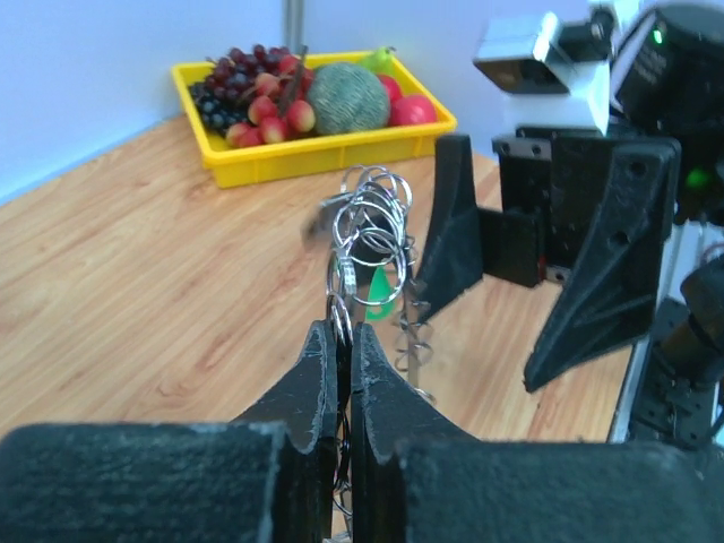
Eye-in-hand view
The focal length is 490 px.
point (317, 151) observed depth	65.6 centimeters
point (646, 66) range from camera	26.7 centimeters
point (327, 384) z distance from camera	9.9 centimeters
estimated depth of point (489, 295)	58.4 centimeters
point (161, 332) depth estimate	48.6 centimeters
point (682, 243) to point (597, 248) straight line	58.4 centimeters
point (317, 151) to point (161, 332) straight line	31.4 centimeters
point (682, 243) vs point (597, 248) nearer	point (597, 248)
